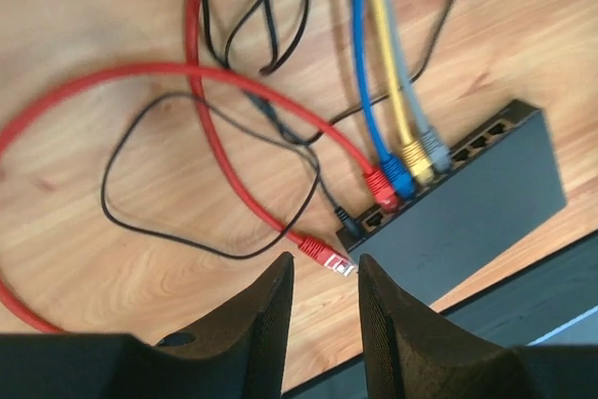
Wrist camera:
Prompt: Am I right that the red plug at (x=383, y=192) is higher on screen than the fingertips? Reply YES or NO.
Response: YES

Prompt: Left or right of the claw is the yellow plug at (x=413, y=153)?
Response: Right

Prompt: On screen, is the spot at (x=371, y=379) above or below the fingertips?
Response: Below

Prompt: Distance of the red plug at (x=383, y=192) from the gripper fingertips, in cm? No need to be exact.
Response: About 12 cm

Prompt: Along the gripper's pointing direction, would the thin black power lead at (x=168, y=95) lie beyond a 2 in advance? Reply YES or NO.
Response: YES

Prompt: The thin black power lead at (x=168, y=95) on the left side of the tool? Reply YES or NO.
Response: YES

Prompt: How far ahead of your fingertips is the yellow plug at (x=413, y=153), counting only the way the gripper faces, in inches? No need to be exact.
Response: About 4 in

